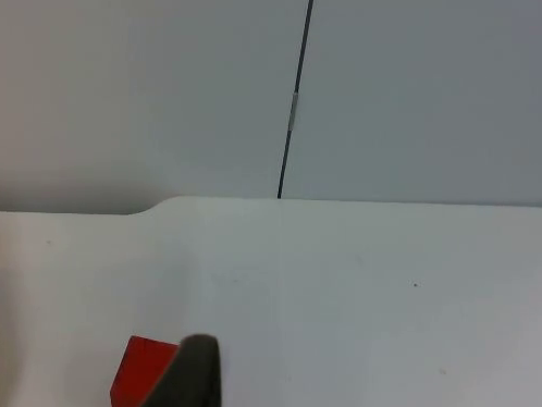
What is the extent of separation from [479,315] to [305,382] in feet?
0.628

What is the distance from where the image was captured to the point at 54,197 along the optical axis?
2.309 feet

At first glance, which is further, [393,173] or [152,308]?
[393,173]

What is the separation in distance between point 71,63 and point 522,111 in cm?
43.4

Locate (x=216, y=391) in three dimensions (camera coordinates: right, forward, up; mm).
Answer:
(-8, 95, -27)

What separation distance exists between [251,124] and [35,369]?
0.974 ft

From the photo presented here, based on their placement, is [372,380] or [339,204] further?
[339,204]

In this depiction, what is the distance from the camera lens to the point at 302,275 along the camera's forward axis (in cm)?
65.8

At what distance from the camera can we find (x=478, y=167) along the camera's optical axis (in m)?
0.720

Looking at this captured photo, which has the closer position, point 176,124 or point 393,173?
point 176,124

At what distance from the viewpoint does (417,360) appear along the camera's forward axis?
60.3 centimetres

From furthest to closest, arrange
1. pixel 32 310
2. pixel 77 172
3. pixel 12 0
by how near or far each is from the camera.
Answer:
pixel 77 172, pixel 32 310, pixel 12 0

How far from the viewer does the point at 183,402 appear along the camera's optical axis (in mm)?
87

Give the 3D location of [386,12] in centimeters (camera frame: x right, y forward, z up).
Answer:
(9.8, 56.9, 16.2)

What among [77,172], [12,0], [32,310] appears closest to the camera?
[12,0]

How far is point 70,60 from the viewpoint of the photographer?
57.9 centimetres

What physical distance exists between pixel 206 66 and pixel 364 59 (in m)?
0.142

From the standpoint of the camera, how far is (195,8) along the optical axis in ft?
1.805

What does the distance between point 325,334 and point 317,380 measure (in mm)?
49

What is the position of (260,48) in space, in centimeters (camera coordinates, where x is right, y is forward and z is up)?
(-0.9, 58.4, 13.7)

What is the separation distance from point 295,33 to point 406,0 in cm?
9.6

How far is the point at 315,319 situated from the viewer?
62.2 cm

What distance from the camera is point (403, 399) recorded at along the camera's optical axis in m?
0.574
